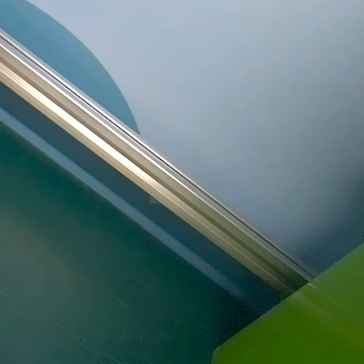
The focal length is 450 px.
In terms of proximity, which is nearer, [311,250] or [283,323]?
[283,323]

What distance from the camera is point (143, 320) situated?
0.450 metres

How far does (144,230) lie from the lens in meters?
0.553

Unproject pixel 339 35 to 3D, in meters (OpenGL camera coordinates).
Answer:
(0.117, 0.108, -0.491)

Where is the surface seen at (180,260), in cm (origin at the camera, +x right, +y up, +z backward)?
(-0.2, -8.7, -56.7)

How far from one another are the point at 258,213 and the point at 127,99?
184mm

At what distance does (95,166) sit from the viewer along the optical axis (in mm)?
523

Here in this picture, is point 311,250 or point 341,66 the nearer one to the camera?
point 341,66

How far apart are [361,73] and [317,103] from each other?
0.116ft

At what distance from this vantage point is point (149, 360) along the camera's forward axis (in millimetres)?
419

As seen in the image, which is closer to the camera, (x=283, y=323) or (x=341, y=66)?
(x=283, y=323)

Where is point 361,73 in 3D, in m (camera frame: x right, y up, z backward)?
(0.138, 0.080, -0.505)

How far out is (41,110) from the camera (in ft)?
1.607

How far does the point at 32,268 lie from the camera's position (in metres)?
0.386

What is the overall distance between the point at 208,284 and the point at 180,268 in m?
0.044

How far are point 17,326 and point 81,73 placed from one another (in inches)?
10.55

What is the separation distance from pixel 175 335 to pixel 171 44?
10.38 inches

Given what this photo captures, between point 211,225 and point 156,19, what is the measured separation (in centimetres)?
19.4

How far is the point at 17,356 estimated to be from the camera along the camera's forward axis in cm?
31.5

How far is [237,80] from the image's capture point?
0.506 m

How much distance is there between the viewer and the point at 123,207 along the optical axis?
54.6 centimetres

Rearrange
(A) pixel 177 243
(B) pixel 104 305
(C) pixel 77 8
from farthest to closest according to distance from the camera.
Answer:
(A) pixel 177 243, (C) pixel 77 8, (B) pixel 104 305

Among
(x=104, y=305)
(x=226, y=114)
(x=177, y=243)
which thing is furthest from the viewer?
(x=177, y=243)
